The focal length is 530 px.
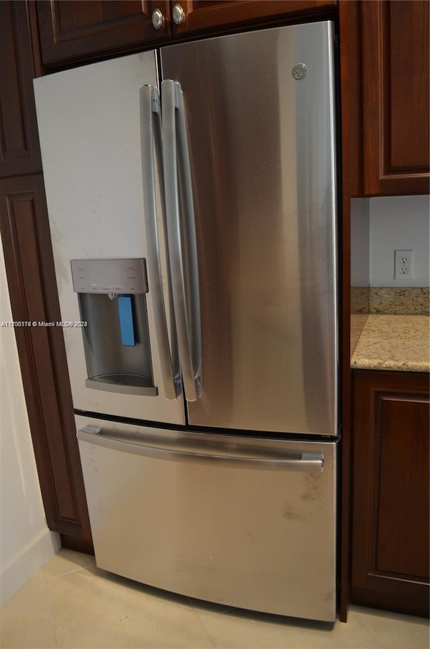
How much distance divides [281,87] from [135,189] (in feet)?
1.64

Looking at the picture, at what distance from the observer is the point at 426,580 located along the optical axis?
1.63 meters

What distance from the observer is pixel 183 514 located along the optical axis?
5.78 ft

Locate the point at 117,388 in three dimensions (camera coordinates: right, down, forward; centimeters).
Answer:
(-32, 22, 175)

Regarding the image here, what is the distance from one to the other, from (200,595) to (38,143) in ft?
5.41

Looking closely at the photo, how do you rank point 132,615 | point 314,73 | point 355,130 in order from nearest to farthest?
point 314,73 → point 355,130 → point 132,615

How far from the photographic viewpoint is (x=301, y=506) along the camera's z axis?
160 centimetres

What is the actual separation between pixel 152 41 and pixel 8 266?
0.93m

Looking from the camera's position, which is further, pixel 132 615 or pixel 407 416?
pixel 132 615

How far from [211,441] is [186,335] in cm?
37

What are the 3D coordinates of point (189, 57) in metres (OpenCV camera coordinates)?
(-0.07, -0.72, 1.42)

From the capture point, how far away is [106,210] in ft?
5.30

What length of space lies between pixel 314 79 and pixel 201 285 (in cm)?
62

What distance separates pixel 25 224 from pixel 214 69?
87 cm

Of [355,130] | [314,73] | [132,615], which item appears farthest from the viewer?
[132,615]

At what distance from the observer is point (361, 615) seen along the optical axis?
1771 millimetres

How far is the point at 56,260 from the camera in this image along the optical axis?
1763 millimetres

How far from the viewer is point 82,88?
5.15 ft

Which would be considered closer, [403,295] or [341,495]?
[341,495]

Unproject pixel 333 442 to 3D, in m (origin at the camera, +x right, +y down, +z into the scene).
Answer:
(0.35, 0.35, 1.55)

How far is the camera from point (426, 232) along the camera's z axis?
1959mm

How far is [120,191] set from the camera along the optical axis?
1.58 m
